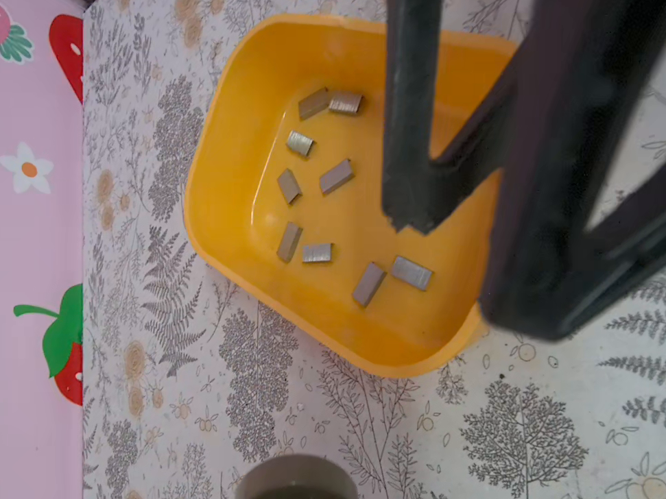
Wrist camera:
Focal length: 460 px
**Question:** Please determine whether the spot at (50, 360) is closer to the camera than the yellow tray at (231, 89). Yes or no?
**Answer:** no

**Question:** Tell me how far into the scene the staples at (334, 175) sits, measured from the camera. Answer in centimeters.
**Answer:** 35.0 cm

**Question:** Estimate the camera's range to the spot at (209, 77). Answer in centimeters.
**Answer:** 47.2 cm

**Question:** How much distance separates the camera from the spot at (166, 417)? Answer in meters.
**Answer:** 0.432 m

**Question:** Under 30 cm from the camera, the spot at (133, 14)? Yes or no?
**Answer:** no

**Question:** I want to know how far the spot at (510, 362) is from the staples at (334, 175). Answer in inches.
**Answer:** 6.8 in

